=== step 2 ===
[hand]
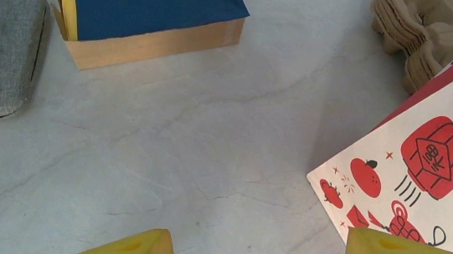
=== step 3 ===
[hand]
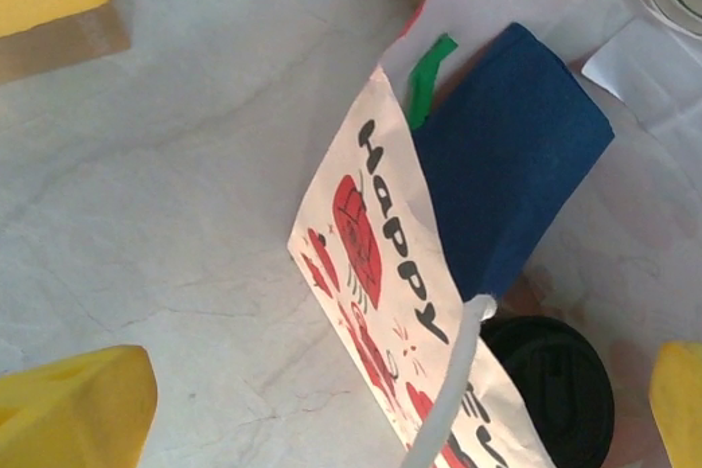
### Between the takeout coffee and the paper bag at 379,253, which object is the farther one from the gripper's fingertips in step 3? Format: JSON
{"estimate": "takeout coffee"}

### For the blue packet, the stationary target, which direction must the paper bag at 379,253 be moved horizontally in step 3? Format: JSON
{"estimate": "right"}

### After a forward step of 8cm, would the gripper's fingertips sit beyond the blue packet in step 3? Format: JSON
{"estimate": false}

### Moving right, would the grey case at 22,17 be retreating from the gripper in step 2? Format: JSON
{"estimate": false}

